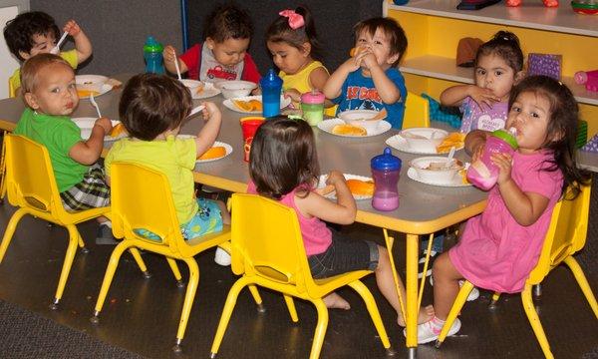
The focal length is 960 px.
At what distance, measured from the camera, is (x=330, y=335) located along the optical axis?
3605 mm

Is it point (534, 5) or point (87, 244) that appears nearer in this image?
point (87, 244)

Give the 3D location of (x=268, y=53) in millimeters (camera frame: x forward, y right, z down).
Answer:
(6285, -199, -825)

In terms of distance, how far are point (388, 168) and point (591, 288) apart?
1414 millimetres

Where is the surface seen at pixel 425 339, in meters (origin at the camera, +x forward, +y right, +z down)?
(3.48, 0.46, 0.58)

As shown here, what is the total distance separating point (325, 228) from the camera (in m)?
3.24

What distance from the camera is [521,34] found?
5723 millimetres

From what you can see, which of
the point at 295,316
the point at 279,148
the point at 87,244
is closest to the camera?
the point at 279,148

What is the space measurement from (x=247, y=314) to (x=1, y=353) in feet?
3.07

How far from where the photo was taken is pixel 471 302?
151 inches

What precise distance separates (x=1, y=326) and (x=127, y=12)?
3.36m

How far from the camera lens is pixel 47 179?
144 inches

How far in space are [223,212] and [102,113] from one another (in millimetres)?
877

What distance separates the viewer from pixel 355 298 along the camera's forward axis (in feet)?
12.8

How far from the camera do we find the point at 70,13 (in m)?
6.31

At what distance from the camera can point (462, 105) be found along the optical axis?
409 centimetres

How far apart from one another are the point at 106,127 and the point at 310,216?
3.69ft

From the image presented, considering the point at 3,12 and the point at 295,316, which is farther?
the point at 3,12

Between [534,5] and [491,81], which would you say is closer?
[491,81]

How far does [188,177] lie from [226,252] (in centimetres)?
62

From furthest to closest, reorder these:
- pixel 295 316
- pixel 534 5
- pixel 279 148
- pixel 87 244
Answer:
pixel 534 5 > pixel 87 244 > pixel 295 316 > pixel 279 148

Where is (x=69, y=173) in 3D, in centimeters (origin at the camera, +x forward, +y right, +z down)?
(394, -94, -3)

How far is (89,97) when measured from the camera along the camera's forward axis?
14.8 feet
